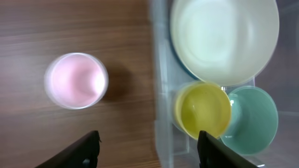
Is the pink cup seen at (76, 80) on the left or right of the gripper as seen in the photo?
left
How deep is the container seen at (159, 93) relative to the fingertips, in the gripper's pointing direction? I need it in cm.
20.2 centimetres
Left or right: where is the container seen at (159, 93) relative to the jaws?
right
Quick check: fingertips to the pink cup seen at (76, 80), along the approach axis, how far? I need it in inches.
6.0 inches
